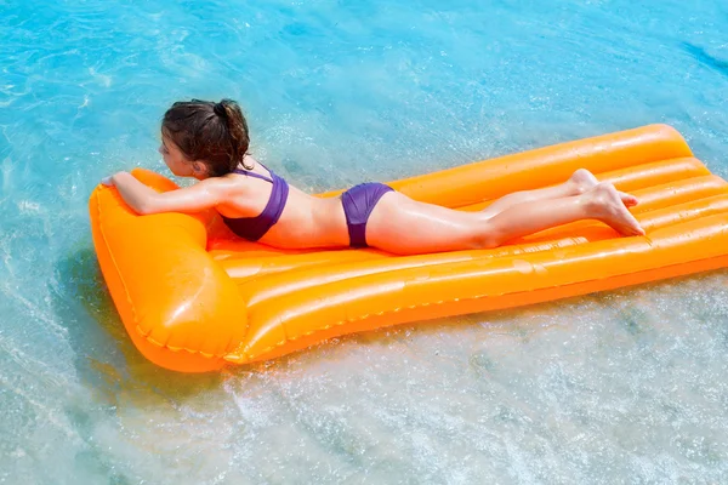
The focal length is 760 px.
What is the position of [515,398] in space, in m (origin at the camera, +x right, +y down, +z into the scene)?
(0.51, 0.52, 2.57)

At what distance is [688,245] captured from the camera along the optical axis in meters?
2.91

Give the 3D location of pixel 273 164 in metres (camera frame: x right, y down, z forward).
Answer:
(-0.45, -0.39, 3.79)

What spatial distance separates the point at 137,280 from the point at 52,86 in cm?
234

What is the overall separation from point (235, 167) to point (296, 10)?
283cm

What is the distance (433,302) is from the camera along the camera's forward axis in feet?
8.87

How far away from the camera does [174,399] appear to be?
2.47 meters

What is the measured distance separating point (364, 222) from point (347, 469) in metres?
0.94

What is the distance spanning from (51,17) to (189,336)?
341cm

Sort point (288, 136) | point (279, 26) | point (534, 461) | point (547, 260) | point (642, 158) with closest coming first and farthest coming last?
point (534, 461) < point (547, 260) < point (642, 158) < point (288, 136) < point (279, 26)

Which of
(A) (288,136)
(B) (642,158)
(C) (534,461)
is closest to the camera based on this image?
(C) (534,461)

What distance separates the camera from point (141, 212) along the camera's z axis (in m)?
2.63

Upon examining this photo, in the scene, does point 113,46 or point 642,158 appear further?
point 113,46

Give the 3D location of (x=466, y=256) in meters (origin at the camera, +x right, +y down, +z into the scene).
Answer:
(0.39, 0.05, 2.89)

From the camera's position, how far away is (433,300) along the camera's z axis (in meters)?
2.70

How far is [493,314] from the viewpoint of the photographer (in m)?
2.87

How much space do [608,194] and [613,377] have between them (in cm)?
70

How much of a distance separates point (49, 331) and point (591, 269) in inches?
77.4

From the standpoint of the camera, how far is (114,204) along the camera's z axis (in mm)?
2686

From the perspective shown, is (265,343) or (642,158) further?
(642,158)

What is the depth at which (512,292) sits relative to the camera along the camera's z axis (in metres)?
2.77

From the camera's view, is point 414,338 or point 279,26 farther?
point 279,26

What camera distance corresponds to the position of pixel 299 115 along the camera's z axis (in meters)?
4.20
